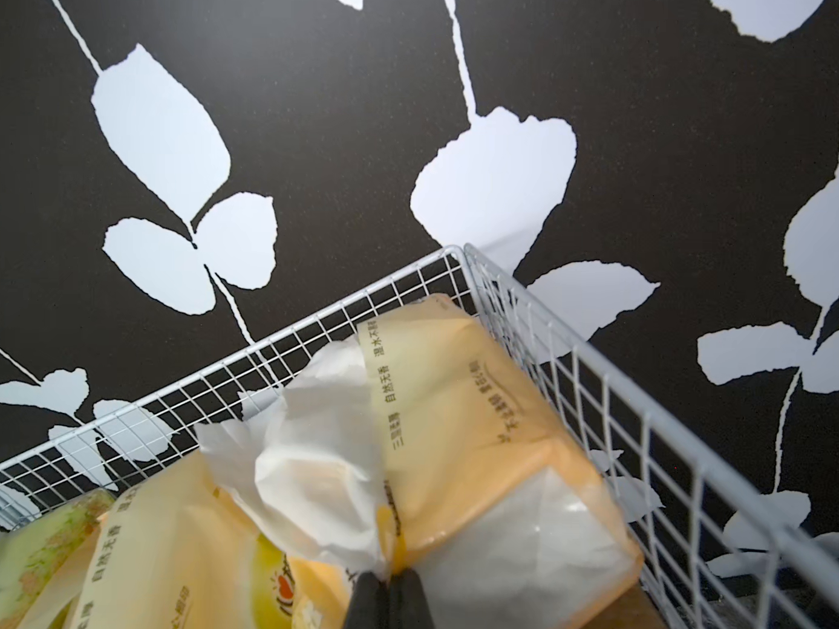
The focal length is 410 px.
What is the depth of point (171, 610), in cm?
11.0
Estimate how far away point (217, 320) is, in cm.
33.1
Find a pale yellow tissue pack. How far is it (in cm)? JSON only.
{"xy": [470, 518], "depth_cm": 9.7}
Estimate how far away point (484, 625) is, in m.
0.10
